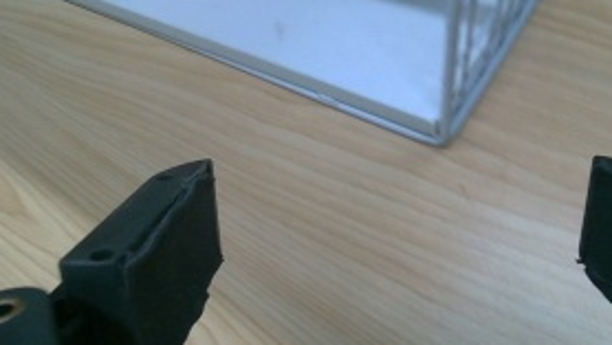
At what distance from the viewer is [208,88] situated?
24.5 cm

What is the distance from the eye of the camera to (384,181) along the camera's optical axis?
7.71 inches

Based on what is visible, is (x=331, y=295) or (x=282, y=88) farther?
(x=282, y=88)

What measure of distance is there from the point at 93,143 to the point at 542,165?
202 mm

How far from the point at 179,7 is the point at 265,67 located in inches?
2.76

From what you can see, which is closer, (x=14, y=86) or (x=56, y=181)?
(x=56, y=181)

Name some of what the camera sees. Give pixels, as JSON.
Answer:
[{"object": "rack", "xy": [487, 7]}]

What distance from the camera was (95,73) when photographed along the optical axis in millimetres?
266

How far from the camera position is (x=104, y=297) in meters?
0.066

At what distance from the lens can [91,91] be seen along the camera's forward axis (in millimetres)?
257

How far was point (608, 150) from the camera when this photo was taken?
187 millimetres

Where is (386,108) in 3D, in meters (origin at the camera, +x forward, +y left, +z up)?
(0.204, -0.035, 0.028)

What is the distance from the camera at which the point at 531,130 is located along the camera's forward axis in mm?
198

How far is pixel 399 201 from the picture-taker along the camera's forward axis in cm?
18.9

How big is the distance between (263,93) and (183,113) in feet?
0.129

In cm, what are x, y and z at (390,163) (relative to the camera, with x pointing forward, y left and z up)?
(20.1, -3.6, 0.4)

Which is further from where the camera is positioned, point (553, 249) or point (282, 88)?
point (282, 88)

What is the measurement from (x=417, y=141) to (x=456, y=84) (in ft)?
0.104
